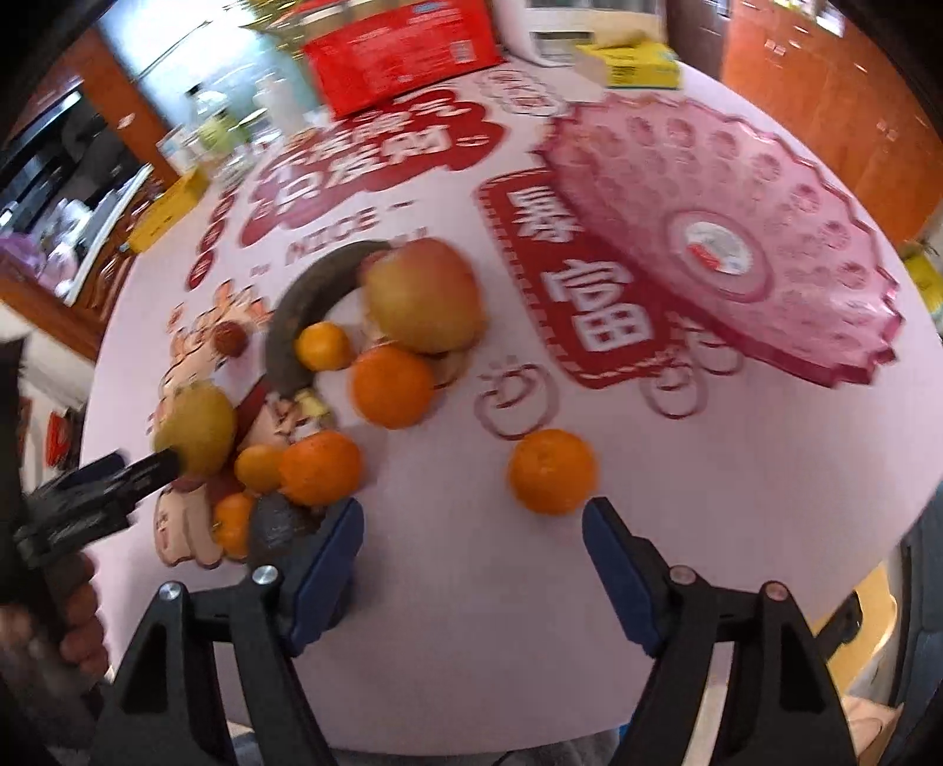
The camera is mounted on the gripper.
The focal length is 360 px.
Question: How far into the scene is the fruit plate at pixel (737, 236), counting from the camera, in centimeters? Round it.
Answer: Roughly 20 cm

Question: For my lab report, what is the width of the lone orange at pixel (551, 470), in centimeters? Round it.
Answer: Roughly 4 cm

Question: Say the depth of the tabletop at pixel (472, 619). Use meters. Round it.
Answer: Roughly 0.16 m

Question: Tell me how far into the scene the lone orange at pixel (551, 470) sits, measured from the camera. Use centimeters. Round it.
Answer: Roughly 15 cm

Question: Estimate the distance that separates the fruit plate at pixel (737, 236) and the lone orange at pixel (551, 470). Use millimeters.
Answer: Roughly 242 mm

